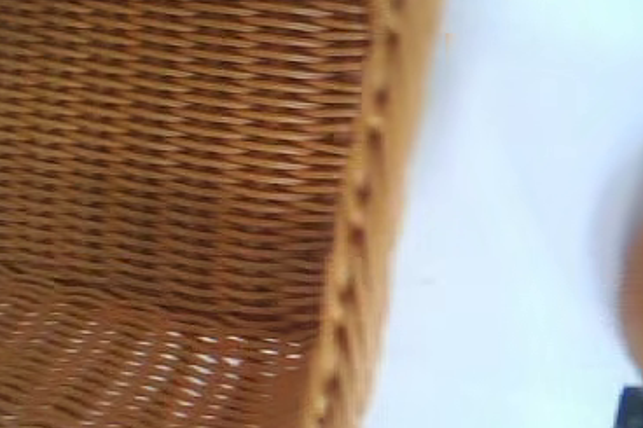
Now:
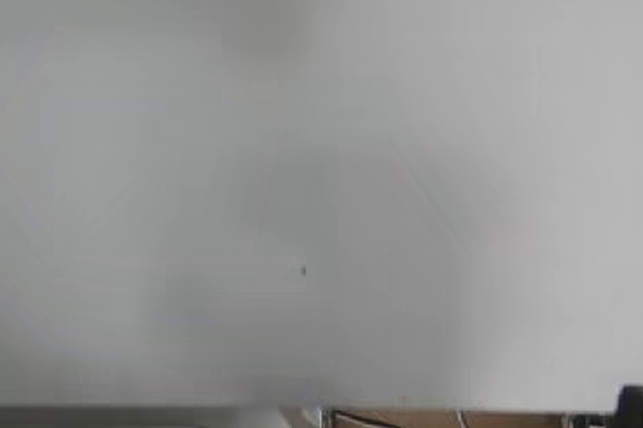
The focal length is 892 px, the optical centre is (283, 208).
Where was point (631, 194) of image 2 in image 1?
out of view
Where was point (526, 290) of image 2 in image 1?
out of view
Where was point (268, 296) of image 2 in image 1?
out of view
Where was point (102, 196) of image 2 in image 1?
out of view
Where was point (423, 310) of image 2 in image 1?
out of view
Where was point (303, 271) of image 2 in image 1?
out of view
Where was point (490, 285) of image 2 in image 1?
out of view
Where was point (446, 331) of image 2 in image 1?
out of view
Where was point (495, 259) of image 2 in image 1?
out of view
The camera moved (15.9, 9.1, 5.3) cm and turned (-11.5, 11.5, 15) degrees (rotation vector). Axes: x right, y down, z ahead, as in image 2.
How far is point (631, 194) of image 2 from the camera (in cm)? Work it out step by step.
In image 1: out of view, so can't triangulate
Depth: about 26.5 cm
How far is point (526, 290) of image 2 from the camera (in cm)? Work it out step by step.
In image 1: out of view, so can't triangulate
Depth: about 27.5 cm
